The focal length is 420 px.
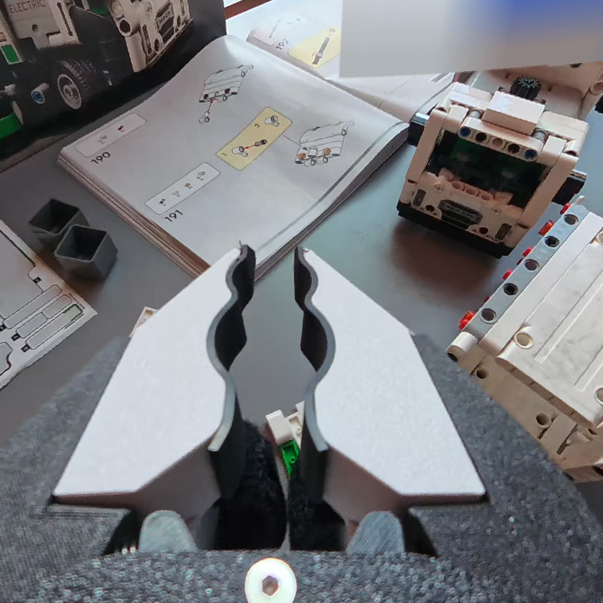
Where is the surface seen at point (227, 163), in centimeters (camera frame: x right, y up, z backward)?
(-5.3, 9.7, -28.8)

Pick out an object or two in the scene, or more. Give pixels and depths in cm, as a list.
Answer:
- truck (484, 173): 23.1 cm
- open instruction booklet (238, 146): 29.4 cm

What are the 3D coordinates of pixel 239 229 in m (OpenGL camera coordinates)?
(-0.040, 0.045, -0.259)

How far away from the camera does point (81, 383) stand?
0.264 feet

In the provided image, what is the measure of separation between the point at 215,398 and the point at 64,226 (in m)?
0.231

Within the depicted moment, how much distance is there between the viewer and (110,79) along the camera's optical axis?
303 millimetres

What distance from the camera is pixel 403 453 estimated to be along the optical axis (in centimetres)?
7.1

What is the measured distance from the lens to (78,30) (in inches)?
10.47

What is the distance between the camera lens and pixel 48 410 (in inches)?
2.92

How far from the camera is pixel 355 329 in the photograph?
0.099 metres

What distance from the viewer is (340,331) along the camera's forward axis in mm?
98

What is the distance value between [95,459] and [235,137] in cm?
27.4

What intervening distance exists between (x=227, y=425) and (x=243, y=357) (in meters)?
0.148

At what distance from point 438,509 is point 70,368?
0.677ft

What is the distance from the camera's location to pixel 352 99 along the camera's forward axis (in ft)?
1.019
